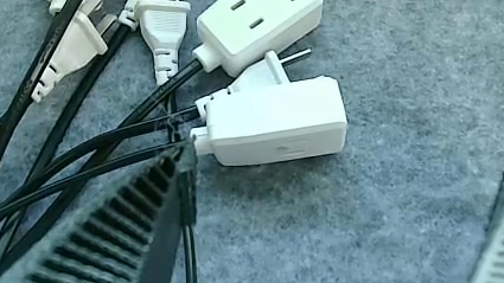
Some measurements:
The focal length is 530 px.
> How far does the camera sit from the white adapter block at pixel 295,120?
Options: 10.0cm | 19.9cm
19.9cm
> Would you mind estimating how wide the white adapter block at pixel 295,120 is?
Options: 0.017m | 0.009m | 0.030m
0.030m
